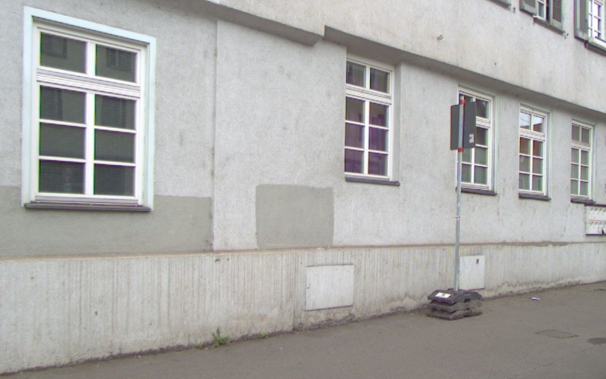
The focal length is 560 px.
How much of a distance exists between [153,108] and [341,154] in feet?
8.60

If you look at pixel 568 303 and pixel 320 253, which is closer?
pixel 320 253

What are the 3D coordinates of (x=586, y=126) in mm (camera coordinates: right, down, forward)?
(6128, -1301, 12134)

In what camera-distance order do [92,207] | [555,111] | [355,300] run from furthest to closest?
[555,111] > [355,300] > [92,207]

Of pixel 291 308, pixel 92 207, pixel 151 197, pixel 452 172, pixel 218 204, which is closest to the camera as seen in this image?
pixel 92 207

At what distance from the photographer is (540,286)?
1038 centimetres

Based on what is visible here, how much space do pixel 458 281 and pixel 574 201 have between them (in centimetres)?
434

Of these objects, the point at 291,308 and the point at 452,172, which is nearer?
the point at 291,308

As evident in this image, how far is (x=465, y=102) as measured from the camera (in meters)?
7.92

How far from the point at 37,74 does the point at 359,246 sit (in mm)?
4198

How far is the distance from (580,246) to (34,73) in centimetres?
1059

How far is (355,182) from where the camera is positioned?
7442mm

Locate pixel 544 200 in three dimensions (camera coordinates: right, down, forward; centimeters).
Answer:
(465, 20, 1073)

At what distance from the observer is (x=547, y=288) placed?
10480 mm

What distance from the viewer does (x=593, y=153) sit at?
12.4 m

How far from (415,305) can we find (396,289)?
18.2 inches

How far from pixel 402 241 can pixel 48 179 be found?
16.0 ft

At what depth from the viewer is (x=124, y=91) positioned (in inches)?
219

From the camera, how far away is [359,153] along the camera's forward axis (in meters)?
8.04

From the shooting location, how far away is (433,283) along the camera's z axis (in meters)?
8.30

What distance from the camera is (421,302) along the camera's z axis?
8.07 m

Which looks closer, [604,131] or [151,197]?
[151,197]

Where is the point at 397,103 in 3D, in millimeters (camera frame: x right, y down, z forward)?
(1369, -1186, 8121)
